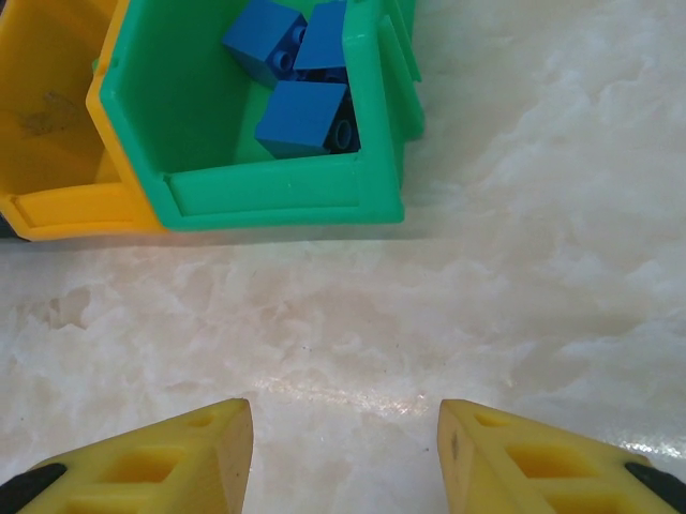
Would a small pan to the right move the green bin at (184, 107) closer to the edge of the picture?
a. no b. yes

b.

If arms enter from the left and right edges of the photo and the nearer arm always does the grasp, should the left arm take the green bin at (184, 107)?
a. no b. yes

b.

